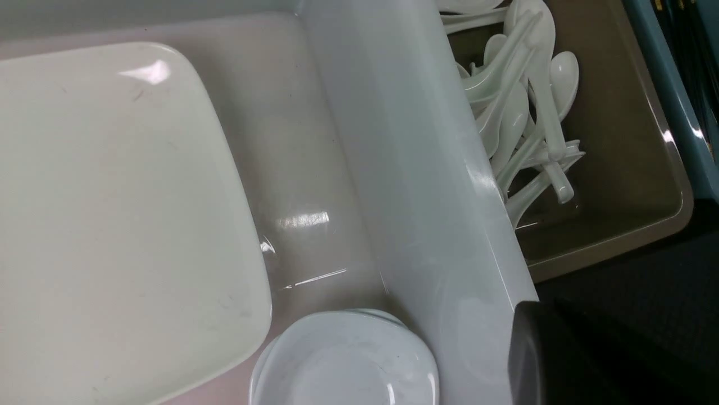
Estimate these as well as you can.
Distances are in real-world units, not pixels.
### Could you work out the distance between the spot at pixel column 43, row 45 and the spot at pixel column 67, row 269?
Around 15.9 cm.

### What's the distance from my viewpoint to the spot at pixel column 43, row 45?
Around 35.8 cm.

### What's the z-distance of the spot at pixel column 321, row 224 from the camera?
Around 39.6 cm.

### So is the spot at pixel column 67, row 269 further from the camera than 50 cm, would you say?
No.

